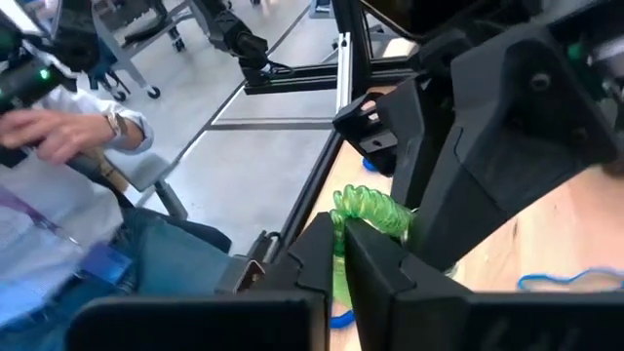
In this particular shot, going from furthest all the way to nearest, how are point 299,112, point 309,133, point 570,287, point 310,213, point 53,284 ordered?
point 299,112, point 309,133, point 53,284, point 310,213, point 570,287

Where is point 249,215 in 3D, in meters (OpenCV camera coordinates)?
(-0.324, 0.222, 1.674)

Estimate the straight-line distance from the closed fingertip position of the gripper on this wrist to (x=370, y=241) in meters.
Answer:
0.027

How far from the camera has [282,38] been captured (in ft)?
10.971

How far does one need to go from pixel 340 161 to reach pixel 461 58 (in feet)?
1.217

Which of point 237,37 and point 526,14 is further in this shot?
point 237,37

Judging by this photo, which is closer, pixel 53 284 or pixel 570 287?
pixel 570 287

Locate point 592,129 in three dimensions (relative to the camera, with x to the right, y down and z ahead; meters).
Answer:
(0.091, -0.014, 0.102)

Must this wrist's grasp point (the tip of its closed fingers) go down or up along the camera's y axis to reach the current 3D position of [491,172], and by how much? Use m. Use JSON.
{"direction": "up", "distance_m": 0.019}

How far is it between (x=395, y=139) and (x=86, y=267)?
2.264 ft

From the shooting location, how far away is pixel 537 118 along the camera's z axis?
0.354 feet

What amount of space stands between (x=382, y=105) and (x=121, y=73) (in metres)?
4.006

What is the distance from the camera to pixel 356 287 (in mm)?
88

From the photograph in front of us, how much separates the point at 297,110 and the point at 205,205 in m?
0.919

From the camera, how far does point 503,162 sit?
0.357 feet

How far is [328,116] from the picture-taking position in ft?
6.860

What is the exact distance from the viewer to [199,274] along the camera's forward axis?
71.6cm

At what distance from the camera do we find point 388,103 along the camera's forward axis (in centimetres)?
14.9

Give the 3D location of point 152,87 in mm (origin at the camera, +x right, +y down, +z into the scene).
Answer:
(-1658, -908, 3312)

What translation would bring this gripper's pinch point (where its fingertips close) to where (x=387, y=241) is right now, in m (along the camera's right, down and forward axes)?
(0.009, -0.001, -0.027)

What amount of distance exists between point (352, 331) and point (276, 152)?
68.04 inches

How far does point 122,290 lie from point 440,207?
758 mm

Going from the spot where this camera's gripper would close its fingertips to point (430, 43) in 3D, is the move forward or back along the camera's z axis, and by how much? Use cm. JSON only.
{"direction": "forward", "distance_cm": 4.0}

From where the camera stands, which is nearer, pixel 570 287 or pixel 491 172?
pixel 491 172

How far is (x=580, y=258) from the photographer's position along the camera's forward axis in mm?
287

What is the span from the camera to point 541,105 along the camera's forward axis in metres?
0.104

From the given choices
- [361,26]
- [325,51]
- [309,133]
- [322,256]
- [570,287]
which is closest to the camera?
[322,256]
